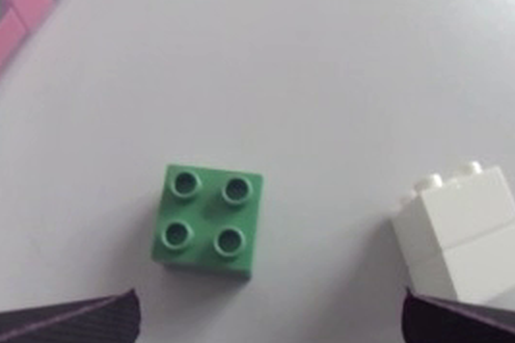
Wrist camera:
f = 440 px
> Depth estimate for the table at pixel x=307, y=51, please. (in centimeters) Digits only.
17.4
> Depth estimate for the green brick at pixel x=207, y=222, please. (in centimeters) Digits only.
13.2
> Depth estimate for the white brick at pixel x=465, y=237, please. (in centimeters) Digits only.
12.1
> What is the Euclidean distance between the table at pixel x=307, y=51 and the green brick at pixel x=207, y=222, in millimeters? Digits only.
87
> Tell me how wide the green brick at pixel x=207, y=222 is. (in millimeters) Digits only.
31
